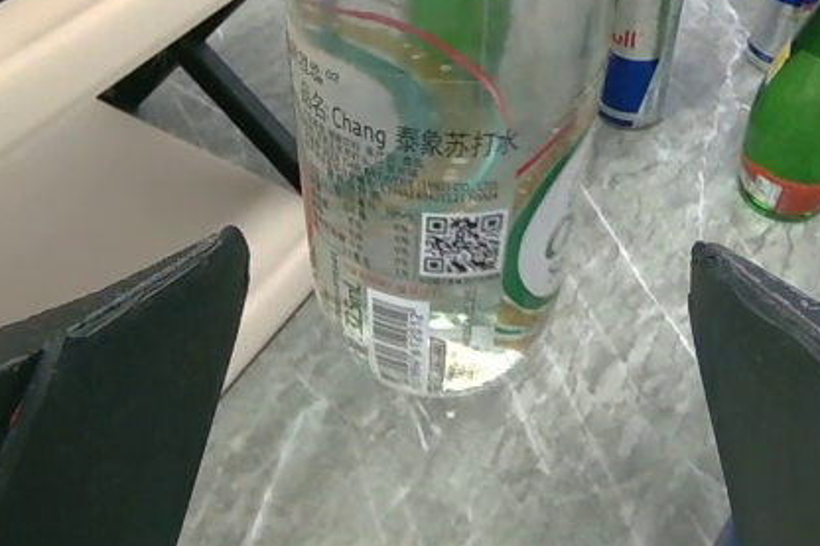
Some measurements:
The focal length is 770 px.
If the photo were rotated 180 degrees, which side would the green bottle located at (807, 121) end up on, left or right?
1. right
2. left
2.

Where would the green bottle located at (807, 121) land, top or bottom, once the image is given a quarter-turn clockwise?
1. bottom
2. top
1.

